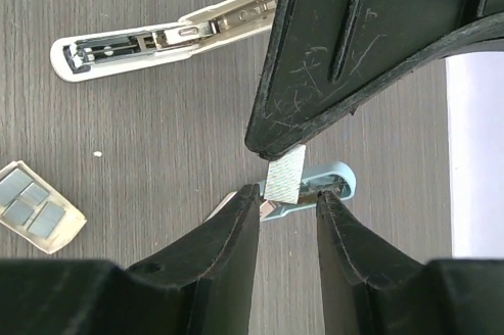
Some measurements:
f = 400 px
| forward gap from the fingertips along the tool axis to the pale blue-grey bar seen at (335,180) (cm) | 9 |
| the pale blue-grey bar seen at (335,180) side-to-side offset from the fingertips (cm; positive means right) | +3 |
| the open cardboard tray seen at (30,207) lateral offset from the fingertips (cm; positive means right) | -16 |
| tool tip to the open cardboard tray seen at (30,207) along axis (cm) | 5 |
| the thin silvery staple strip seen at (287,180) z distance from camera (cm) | 14 |
